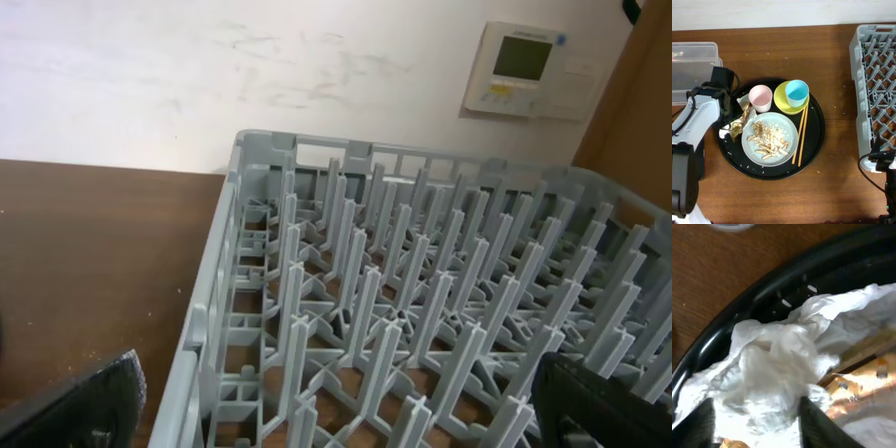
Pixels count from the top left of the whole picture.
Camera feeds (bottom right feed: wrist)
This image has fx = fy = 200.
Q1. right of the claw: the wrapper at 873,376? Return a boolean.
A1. true

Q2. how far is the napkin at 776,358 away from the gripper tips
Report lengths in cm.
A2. 2.7

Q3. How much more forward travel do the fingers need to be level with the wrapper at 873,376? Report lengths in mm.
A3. 9

